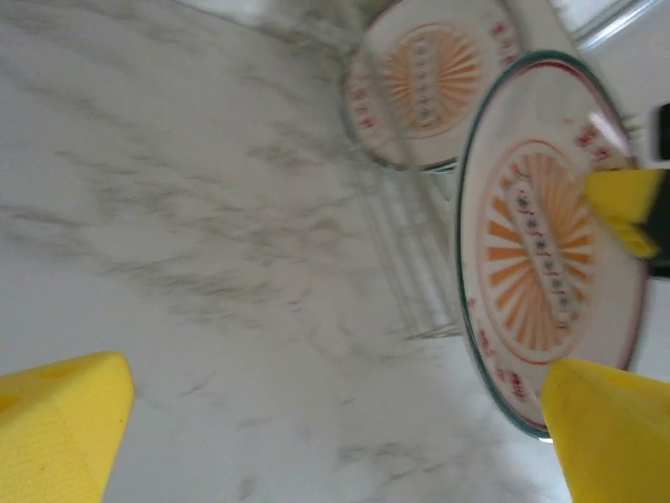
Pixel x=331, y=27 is 41 mm above the work surface.
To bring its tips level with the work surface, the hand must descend 195 mm.
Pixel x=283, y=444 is 0 mm above the work surface.
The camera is 270 mm above the work surface.
